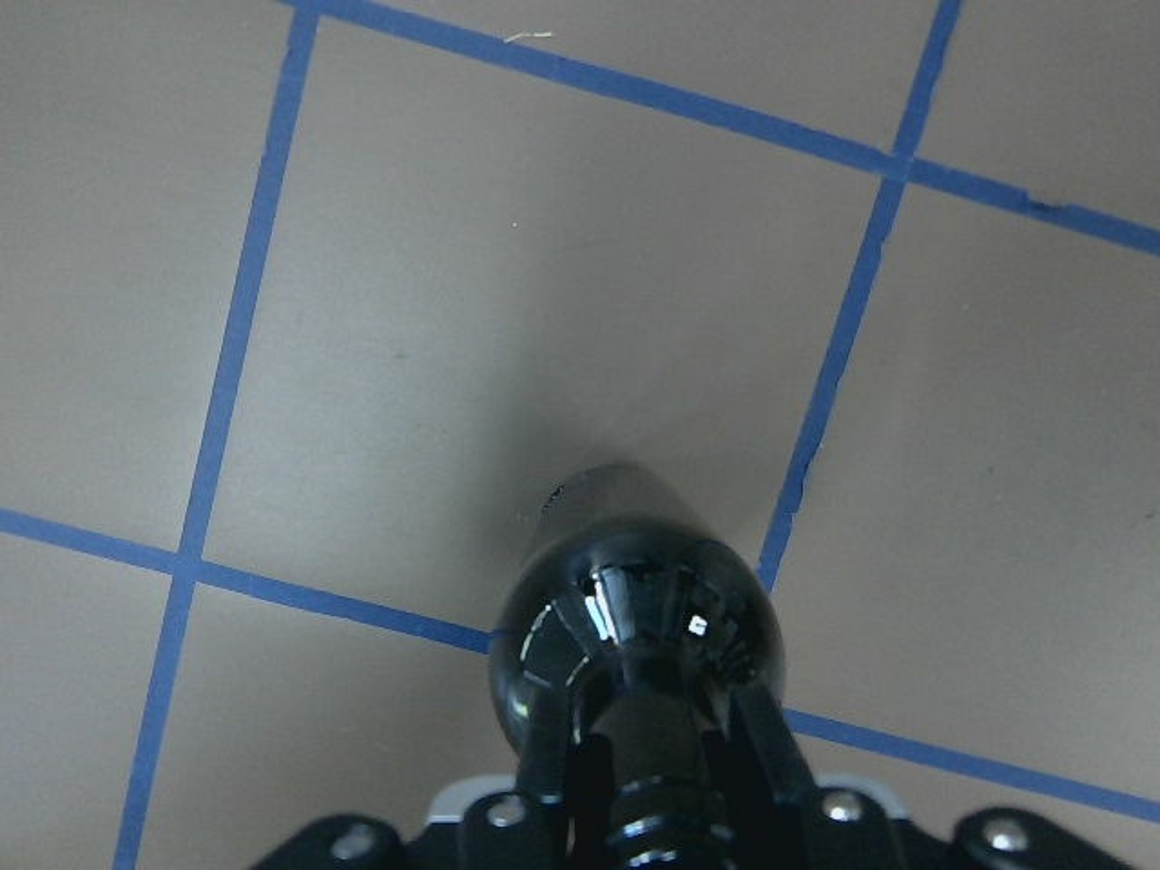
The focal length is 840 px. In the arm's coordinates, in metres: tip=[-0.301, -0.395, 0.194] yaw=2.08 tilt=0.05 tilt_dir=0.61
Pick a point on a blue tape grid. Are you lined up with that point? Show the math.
Blue tape grid: at (899, 171)
Where the gripper would land: (611, 500)
Offset right in the picture ≈ 0.117 m
Offset up in the picture ≈ 0.135 m
Picture right, in the arm's axes = (cos(yaw), sin(yaw)) = (cos(2.08), sin(2.08)) = (-0.487, 0.873)
Picture up, in the arm's axes = (-sin(yaw), cos(yaw)) = (-0.873, -0.487)
Move = offset right × picture right + offset up × picture up = 0.117 × (-0.487, 0.873) + 0.135 × (-0.873, -0.487) = (-0.175, 0.036) m
New position = tip + move = (-0.301, -0.395) + (-0.175, 0.036) = (-0.476, -0.359) m
Length of the move = √((-0.175)² + 0.036²) = 0.179 m
Lined up (within 0.02 m)? 0.179 ≥ 0.02, so no
